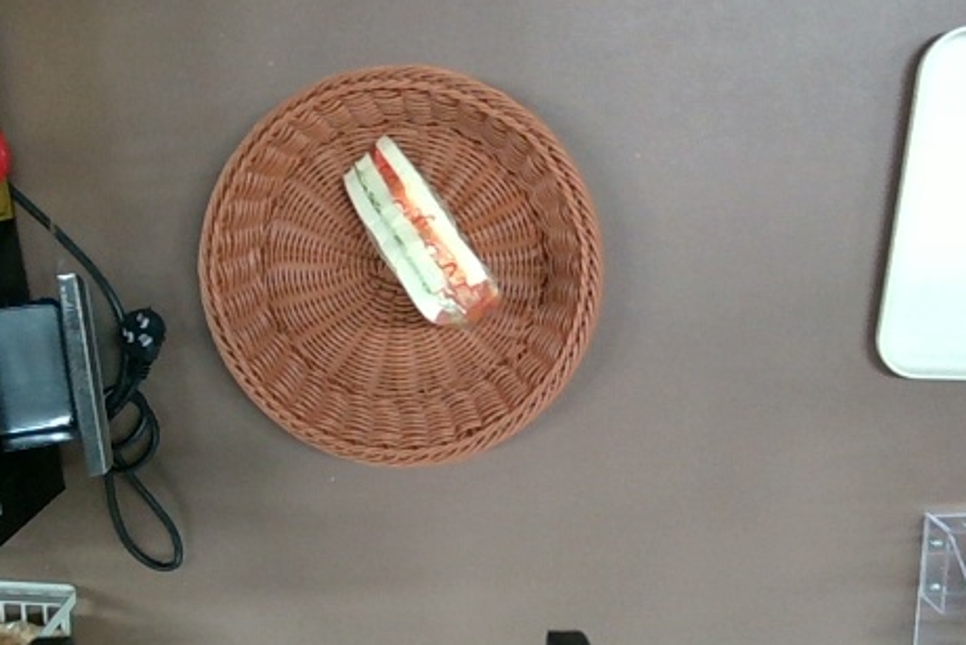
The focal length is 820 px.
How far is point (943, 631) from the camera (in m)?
0.691
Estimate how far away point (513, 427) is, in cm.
61.1
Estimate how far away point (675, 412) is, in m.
0.660
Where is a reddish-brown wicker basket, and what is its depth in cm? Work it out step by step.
Position in the image: (322, 337)
Endpoints: (200, 265), (601, 265)
Size in pixels = 601 - 200 = 401 px
Actual size ≈ 29.1 cm
Depth = focal length · actual size / size in pixels = 820 · 29.1 / 401 = 59.5 cm
